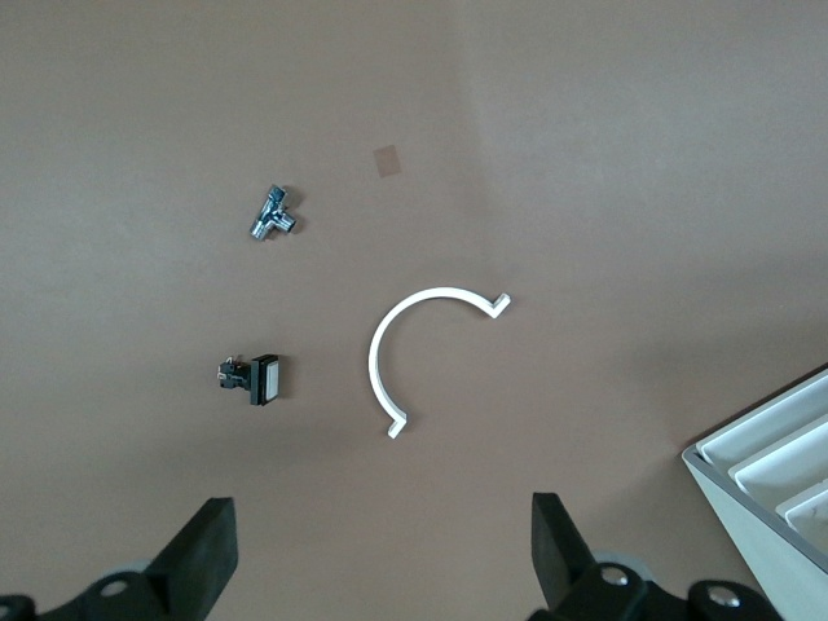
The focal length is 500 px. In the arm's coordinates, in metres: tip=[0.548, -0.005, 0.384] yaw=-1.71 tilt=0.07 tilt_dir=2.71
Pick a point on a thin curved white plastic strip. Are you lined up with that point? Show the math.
Thin curved white plastic strip: at (493, 309)
Going straight down, the gripper lands at: (415, 319)
Error right in the picture ≈ 0.083 m
Error up in the picture ≈ 0.012 m
Picture right, in the arm's axes = (cos(yaw), sin(yaw)) = (cos(-1.71), sin(-1.71)) = (-0.139, -0.990)
Picture up, in the arm's axes = (-sin(yaw), cos(yaw)) = (0.990, -0.139)
Move = error right × picture right + error up × picture up = 0.083 × (-0.139, -0.990) + 0.012 × (0.990, -0.139) = (0.000, -0.084) m
Goal = tip + move = (0.548, -0.005) + (0.000, -0.084) = (0.548, -0.089) m
Distance to move = √(0.000² + (-0.084)²) = 0.084 m
Lined up (within 0.02 m)? 0.084 ≥ 0.02, so no
